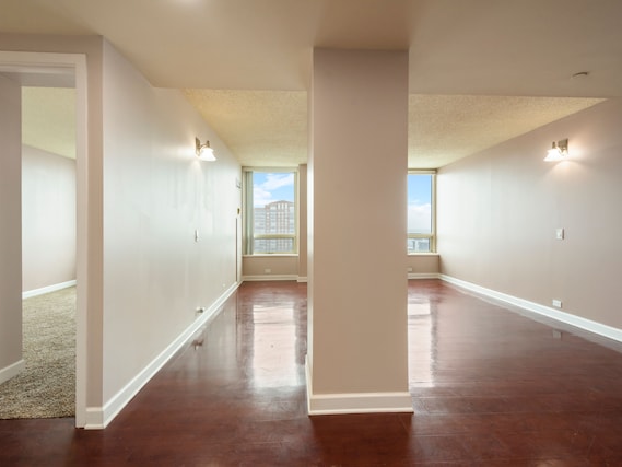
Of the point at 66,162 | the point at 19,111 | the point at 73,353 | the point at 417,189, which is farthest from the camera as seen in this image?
the point at 417,189

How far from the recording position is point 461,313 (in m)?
4.42

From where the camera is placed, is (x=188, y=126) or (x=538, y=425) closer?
(x=538, y=425)

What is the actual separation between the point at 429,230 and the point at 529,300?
3.36 m

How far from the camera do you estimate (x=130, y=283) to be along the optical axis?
7.18 ft

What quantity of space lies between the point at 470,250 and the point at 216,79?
569 centimetres

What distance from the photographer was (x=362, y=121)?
2034 mm

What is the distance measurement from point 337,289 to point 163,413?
1410 millimetres

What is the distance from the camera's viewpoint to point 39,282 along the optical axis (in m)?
5.68

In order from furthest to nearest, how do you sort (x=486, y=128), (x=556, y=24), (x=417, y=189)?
(x=417, y=189) → (x=486, y=128) → (x=556, y=24)

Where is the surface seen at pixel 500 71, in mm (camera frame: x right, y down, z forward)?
(1411, -1207, 2307)

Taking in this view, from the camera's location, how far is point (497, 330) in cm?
367

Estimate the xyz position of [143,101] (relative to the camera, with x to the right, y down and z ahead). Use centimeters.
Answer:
(-131, -103, 238)

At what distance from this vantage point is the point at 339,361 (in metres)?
2.04

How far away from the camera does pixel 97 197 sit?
189cm

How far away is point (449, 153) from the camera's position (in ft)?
19.7

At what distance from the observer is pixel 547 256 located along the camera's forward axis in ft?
14.1

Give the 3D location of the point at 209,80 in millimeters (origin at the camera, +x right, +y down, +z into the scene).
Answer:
(-806, -1212, 2420)

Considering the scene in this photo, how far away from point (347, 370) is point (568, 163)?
4.06 m

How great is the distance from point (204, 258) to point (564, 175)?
4789mm

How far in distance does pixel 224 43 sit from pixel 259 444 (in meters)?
2.43

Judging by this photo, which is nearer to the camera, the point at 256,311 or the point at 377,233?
the point at 377,233

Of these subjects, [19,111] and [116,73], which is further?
[19,111]
